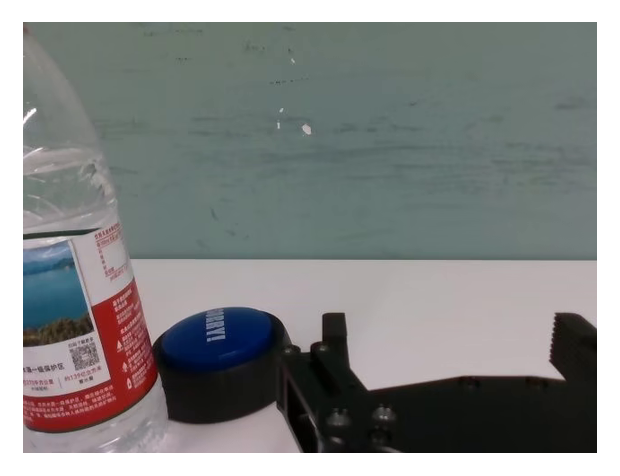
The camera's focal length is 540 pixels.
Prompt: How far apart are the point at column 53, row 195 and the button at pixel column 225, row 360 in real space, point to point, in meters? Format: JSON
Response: {"value_m": 0.120}

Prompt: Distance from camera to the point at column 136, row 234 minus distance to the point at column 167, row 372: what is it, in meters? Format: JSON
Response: {"value_m": 0.277}

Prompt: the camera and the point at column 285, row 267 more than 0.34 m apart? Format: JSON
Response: {"value": true}

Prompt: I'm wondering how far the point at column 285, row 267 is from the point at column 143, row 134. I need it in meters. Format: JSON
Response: {"value_m": 0.189}

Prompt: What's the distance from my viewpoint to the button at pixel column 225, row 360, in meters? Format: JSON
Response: {"value_m": 0.287}

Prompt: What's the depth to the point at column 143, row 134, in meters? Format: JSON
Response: {"value_m": 0.528}

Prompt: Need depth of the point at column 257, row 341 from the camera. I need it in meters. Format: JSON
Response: {"value_m": 0.300}

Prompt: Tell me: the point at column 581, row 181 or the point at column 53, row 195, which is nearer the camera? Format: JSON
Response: {"value": "point at column 53, row 195"}

